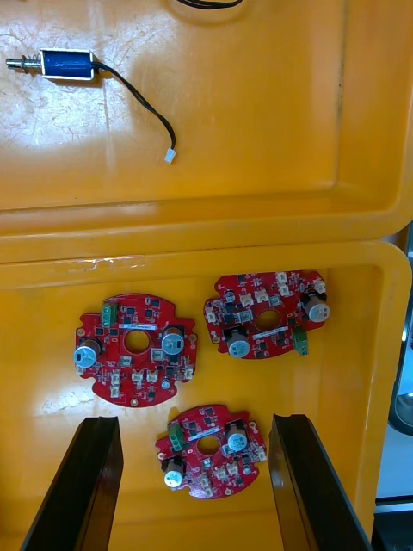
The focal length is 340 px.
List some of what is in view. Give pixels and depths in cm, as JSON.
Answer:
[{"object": "board bin", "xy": [360, 362], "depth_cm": 22.0}]

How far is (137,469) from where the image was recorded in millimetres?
305

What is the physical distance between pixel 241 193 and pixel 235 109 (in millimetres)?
54

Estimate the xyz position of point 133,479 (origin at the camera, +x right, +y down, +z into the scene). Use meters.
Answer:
(-0.059, 0.195, 0.309)

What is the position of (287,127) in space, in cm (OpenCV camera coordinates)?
(5.9, -9.2, 22.3)

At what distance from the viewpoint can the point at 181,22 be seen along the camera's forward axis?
202 millimetres

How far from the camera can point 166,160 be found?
221 mm

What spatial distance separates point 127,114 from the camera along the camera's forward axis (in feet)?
0.71

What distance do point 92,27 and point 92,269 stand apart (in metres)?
0.15

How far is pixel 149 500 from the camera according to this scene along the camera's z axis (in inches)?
12.50

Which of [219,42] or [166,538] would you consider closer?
[219,42]

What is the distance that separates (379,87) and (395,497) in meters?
0.40

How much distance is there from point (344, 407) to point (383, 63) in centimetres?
22.3

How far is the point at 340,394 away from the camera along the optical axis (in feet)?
0.83

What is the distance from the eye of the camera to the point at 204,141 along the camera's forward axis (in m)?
0.22

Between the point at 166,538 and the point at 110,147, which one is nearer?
the point at 110,147

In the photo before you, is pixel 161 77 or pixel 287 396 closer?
pixel 161 77

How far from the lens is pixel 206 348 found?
26.9cm
